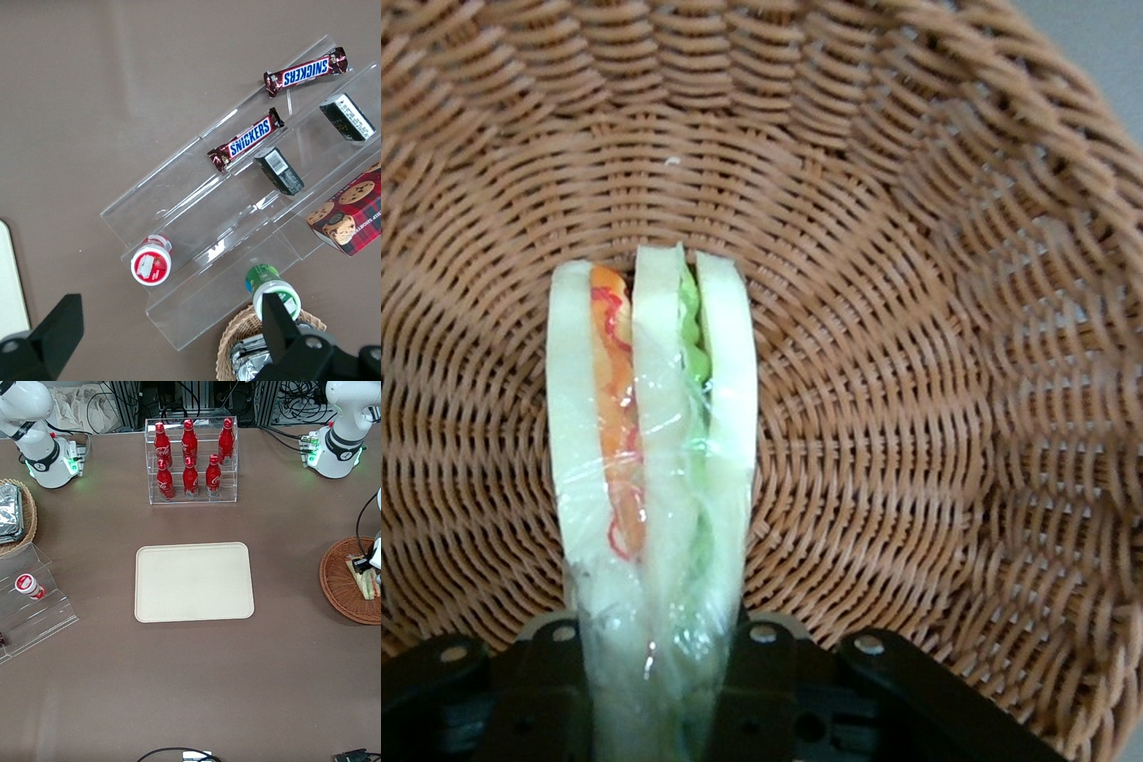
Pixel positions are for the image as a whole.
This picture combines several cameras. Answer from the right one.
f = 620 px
Where along the depth axis is the sandwich @ 655,476, counting from the camera in cm?
13.8cm

Checking: how far is the point at 1107,207 from my camera right now in cm?
15.4cm

Tell me how far into the scene the basket weave @ 967,397 sits, measured from the camera. Use cm.
20.0cm

Which one's further back, the point at 411,103 or the point at 585,585?
the point at 411,103

Less than 30cm from the camera: is that where the point at 521,424 is? Yes or no?
yes

